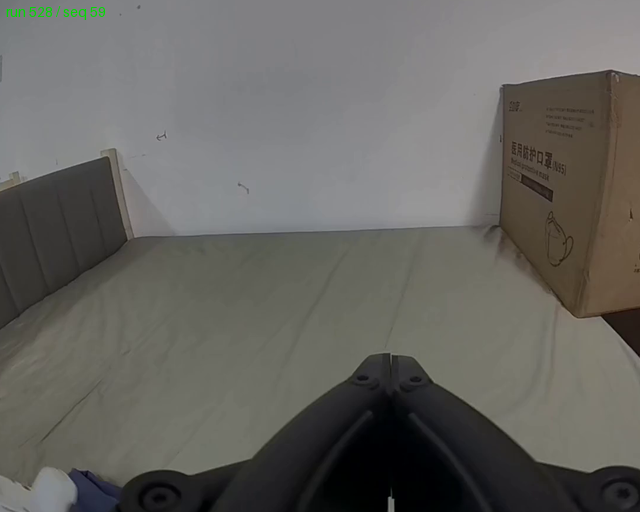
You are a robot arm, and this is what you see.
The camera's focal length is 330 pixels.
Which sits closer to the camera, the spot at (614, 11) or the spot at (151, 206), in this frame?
spot at (614, 11)
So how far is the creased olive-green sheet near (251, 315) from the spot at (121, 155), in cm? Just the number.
102.3
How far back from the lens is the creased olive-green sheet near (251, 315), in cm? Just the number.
72.9
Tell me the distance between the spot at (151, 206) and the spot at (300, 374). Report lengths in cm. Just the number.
109.8
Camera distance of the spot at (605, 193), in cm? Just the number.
43.5
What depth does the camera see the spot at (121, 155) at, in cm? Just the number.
124.7
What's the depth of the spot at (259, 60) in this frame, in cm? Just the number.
100.5
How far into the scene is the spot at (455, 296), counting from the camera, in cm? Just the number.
69.8
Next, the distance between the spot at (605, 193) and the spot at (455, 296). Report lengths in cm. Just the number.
38.5
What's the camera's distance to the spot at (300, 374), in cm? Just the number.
54.4
